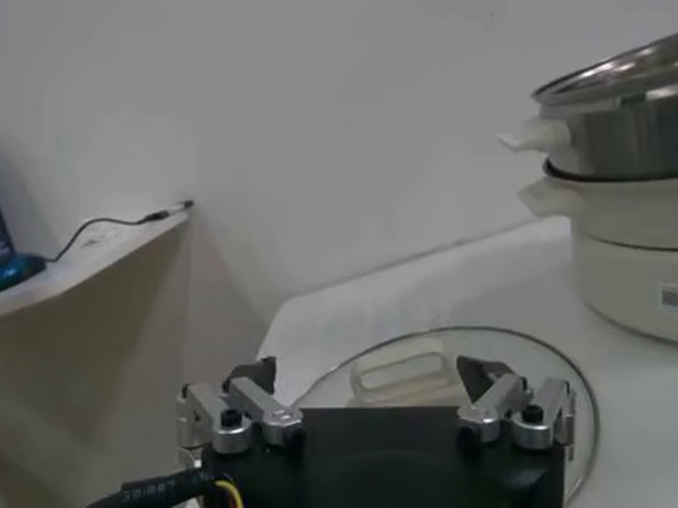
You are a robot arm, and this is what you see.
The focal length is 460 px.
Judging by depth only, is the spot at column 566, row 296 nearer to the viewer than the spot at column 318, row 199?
yep
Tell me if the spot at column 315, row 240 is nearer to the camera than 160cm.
yep
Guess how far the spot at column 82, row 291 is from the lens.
The spot at column 82, row 291 appears at a camera distance of 83.5cm.
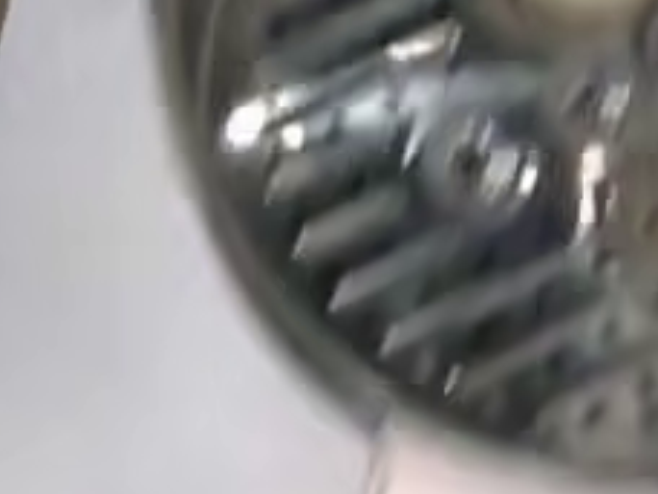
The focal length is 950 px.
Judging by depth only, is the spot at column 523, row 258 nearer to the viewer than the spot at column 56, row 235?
yep
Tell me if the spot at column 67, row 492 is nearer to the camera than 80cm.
yep
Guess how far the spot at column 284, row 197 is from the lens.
The spot at column 284, row 197 appears at a camera distance of 35.7cm.
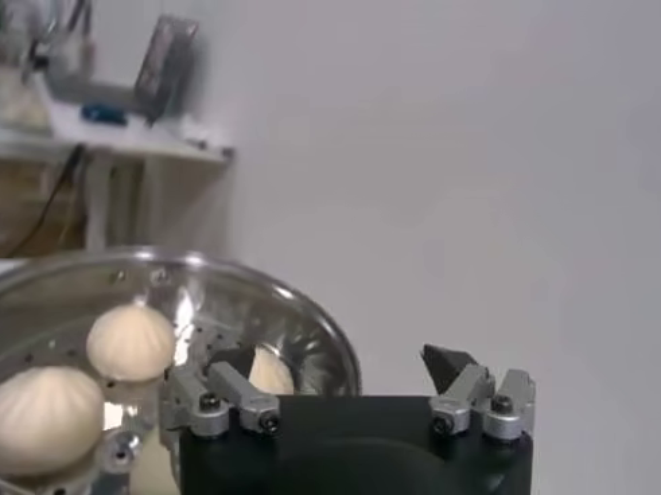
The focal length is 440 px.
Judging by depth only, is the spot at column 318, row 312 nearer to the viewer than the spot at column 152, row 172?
yep
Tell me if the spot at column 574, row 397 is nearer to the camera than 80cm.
yep
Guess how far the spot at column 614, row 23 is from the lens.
The spot at column 614, row 23 appears at a camera distance of 38.4cm.
